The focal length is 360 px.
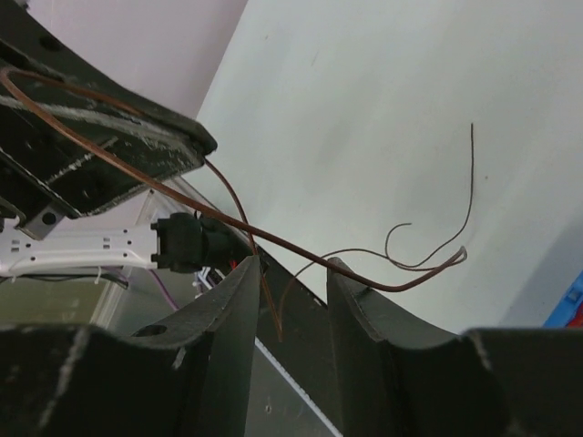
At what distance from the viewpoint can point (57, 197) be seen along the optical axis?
0.167 meters

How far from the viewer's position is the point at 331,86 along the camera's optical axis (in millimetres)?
559

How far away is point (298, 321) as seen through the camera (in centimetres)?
53.5

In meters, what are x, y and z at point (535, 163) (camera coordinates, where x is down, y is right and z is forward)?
(-0.062, 0.257, 0.378)

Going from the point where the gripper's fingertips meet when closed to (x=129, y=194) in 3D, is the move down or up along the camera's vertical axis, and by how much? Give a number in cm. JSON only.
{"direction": "up", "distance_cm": 2.9}

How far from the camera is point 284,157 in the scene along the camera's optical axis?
23.60 inches

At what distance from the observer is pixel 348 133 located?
20.80 inches

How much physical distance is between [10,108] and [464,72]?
45.8 centimetres

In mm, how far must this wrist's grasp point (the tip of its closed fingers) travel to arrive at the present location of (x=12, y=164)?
130

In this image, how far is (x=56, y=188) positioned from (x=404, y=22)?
500 millimetres

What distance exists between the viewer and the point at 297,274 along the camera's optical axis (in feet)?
1.803

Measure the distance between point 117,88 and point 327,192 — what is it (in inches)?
16.21

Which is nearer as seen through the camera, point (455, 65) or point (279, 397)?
point (455, 65)

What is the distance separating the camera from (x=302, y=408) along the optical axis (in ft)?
1.673

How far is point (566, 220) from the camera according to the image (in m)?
0.355

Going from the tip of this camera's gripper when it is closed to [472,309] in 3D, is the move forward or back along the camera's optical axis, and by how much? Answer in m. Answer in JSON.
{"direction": "forward", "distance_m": 0.248}

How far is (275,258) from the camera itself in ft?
1.910

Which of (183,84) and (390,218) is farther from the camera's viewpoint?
(183,84)

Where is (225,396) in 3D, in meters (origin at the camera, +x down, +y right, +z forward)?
(0.038, -0.015, 0.076)

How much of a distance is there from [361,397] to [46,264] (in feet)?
1.713

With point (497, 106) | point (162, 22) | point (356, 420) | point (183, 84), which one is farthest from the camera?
point (183, 84)

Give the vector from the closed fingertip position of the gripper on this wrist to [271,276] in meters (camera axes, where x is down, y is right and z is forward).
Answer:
(0.073, -0.039, 0.432)

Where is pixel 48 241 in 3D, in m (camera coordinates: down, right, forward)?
(0.028, -0.329, 0.470)

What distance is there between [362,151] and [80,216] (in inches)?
15.87

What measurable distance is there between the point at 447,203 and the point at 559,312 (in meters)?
0.190

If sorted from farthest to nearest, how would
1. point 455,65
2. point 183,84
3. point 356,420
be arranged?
point 183,84 > point 455,65 > point 356,420
